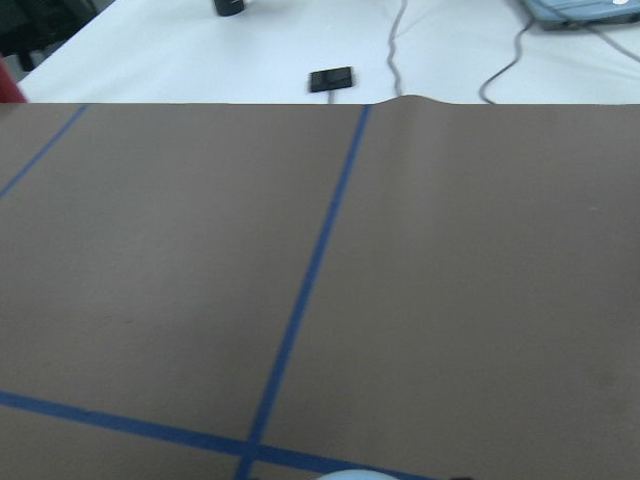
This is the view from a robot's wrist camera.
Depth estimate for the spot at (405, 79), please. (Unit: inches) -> About 30.8 inches.
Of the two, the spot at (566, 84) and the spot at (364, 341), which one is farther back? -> The spot at (566, 84).
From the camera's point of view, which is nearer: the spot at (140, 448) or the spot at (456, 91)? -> The spot at (140, 448).
